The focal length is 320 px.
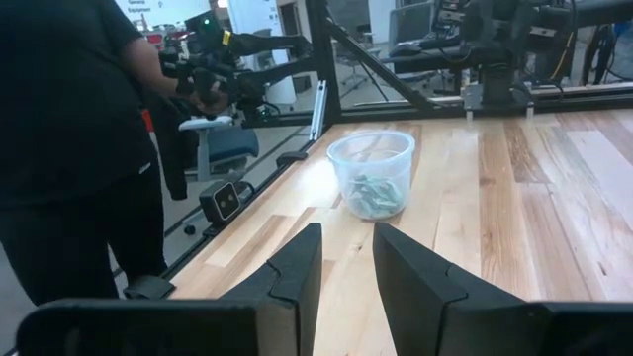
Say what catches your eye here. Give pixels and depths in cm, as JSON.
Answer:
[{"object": "person", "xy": [80, 129], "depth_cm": 53.4}]

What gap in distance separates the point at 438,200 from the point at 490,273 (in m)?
0.137

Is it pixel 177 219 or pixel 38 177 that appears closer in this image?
pixel 38 177

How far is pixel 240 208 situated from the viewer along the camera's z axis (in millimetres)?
472

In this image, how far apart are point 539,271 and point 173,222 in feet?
7.455

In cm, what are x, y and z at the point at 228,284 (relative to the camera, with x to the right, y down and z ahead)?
(-9.2, 11.0, 33.7)

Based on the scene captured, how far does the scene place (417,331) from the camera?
2.81 inches

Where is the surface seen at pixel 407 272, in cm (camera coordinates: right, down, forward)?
(2.2, 2.2, 7.6)

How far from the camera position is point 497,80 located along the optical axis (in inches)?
24.85

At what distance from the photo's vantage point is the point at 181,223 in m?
2.168

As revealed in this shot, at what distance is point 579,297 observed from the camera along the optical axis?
0.816ft

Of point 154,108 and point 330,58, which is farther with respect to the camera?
point 154,108

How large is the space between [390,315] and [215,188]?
384mm

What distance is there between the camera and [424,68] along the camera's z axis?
119.4cm

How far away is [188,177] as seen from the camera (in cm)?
176.2

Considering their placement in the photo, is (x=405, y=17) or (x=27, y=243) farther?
(x=405, y=17)

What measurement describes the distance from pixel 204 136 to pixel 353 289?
1.520m

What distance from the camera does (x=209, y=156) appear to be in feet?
5.632
